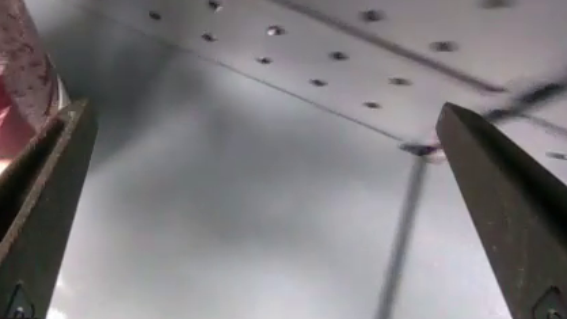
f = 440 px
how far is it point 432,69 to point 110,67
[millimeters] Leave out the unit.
129
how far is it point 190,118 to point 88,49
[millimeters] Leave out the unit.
53
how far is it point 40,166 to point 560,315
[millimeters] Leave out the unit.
102
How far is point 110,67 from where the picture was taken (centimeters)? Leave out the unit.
18.4
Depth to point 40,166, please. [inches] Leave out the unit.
3.6
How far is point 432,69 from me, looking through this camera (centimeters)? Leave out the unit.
14.9
